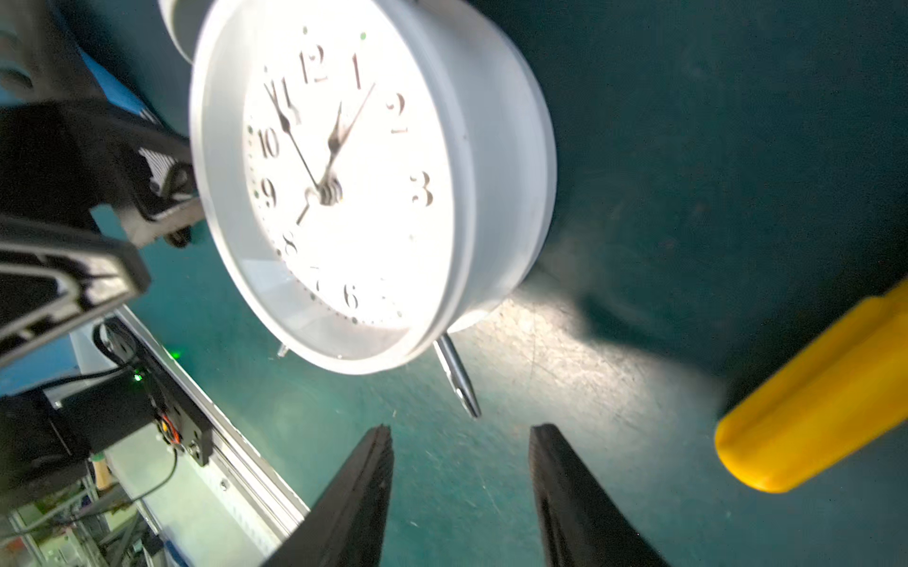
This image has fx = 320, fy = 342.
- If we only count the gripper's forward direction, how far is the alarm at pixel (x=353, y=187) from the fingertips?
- 2.7 cm
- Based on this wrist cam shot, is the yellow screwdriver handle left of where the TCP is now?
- No
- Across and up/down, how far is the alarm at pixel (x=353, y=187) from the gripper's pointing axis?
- 2.9 cm to the left and 6.7 cm up
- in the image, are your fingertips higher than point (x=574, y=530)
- Yes
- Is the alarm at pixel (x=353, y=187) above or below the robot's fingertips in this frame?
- Above
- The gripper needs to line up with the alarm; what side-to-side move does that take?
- 2.9 cm to the left
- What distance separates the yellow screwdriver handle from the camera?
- 8.2 cm
